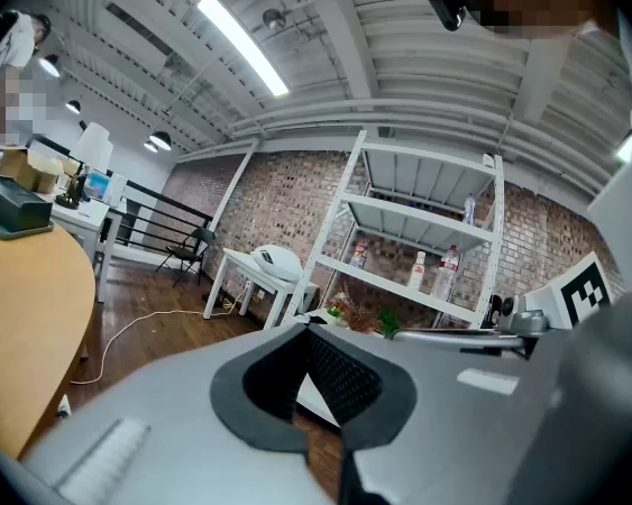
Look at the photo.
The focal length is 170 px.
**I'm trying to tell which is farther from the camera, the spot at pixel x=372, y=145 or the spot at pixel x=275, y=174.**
The spot at pixel x=275, y=174

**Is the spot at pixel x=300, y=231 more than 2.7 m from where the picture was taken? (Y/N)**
N

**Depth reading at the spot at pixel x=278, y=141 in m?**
2.45 m

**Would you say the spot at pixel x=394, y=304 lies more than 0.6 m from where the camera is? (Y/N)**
Y

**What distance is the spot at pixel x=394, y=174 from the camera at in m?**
1.22 m

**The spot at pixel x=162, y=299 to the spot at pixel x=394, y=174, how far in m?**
2.47 m

